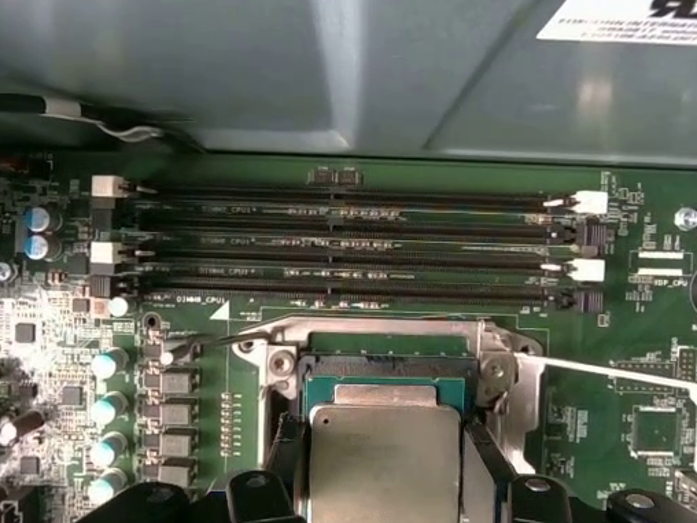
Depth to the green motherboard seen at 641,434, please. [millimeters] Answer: 183
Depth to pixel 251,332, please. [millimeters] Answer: 181
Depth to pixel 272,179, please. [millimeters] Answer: 182
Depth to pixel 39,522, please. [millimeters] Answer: 186
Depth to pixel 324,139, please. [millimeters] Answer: 172
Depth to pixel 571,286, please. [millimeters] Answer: 172
